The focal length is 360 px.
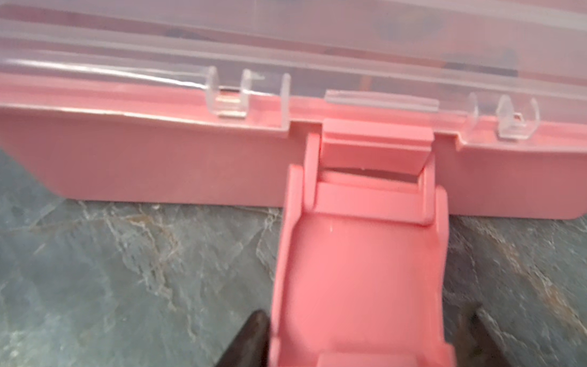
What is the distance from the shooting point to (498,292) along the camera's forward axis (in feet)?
0.49

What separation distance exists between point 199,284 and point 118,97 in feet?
0.27

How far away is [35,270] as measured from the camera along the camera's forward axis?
0.16m

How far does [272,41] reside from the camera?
0.09 metres

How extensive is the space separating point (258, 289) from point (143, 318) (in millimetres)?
41

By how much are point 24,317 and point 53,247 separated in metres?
0.02

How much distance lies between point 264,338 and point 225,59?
63 mm

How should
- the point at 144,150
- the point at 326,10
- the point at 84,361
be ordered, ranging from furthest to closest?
the point at 84,361
the point at 144,150
the point at 326,10

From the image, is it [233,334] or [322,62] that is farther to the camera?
[233,334]

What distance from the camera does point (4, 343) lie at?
0.480ft

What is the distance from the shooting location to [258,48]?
93 mm

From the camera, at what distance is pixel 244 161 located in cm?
11.9

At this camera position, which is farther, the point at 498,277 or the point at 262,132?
the point at 498,277

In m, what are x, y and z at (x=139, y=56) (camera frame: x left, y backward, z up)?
(0.036, -0.092, 0.029)

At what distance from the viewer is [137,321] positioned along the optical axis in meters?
0.15

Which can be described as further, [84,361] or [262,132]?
[84,361]

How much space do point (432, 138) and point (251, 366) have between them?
0.06 metres

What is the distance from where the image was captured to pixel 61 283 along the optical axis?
0.506 ft

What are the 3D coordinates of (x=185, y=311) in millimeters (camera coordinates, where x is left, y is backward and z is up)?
(38, -148, -42)

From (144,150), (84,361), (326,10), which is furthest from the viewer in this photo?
(84,361)

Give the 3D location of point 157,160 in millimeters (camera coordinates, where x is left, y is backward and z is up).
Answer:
(42, -124, 8)

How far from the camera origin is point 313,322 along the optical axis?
0.294ft

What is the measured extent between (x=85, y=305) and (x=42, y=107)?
0.08 meters
